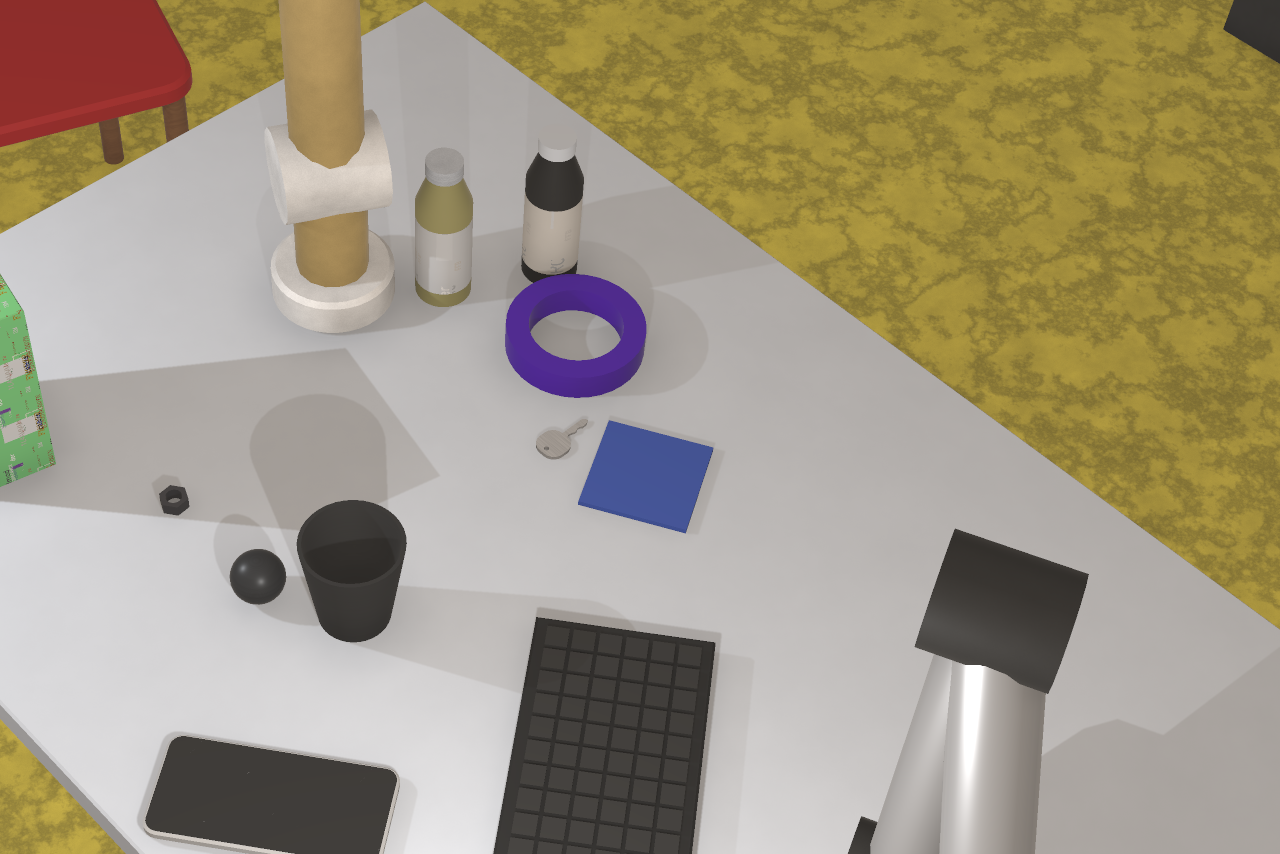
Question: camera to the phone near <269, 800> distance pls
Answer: Approx. 141 cm.

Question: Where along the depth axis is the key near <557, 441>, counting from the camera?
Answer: Approx. 163 cm.

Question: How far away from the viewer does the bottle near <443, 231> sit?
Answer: Approx. 165 cm.

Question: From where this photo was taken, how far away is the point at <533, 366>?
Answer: Approx. 165 cm.

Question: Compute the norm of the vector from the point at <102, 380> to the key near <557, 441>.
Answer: Approx. 36 cm.

